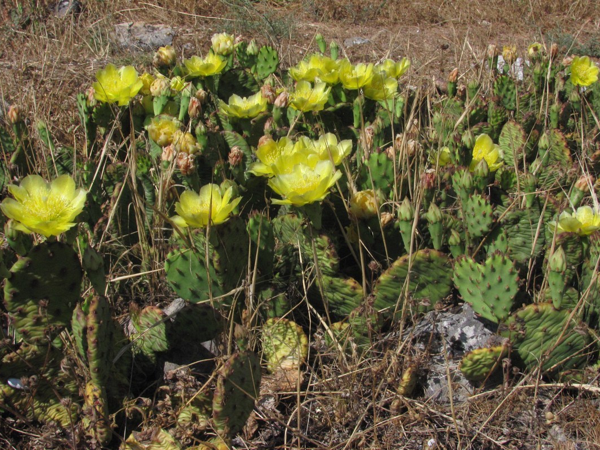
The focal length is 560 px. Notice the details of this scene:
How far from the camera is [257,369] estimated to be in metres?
1.28

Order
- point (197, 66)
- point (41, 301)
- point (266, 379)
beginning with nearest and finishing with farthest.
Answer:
1. point (41, 301)
2. point (266, 379)
3. point (197, 66)

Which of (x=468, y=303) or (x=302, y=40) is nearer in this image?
(x=468, y=303)

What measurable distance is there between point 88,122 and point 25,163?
12.1 inches

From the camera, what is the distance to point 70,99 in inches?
118

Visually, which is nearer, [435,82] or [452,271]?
[452,271]

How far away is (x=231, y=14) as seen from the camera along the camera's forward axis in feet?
15.3

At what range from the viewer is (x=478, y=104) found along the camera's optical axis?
252cm

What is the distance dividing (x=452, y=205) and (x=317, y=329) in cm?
71

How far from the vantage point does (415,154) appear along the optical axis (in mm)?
1933

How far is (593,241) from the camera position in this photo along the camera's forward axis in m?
1.67

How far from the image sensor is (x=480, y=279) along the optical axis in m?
1.50

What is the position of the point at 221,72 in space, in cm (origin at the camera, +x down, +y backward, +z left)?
(-68, -247, 35)

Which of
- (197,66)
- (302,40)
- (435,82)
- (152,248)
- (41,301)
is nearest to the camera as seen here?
(41,301)

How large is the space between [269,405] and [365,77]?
1257mm

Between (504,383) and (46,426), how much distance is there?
1.15 m

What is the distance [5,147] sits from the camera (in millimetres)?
2186

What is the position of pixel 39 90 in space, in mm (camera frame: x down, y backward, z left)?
(-703, -2889, 1359)

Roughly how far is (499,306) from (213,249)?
2.58ft

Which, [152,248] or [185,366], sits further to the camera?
[152,248]

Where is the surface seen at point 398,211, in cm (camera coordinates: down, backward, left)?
(-4, -157, -28)

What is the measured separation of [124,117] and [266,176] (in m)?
0.81

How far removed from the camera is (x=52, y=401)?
1407 mm
